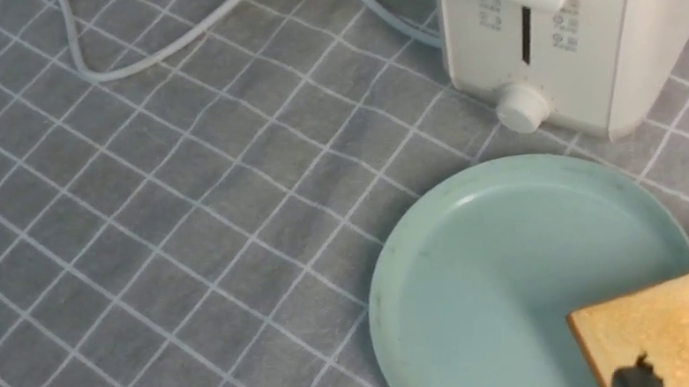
- I want to know how far the surface at (424,282) is from the camera. Roughly is fine.
- approx. 49 centimeters
- How far does the camera sit from the surface at (586,290)? Roughly is fine.
- approx. 45 centimeters
- What's the distance from my viewpoint to the surface at (326,108)? Roughly is fine.
- approx. 58 centimeters
- From where this photo was taken, how far away is the surface at (178,260)? Roughly is fine.
- approx. 54 centimeters
- What's the length of the vector from the surface at (178,260) to the surface at (645,129)? Roughly is fine.
- approx. 32 centimeters
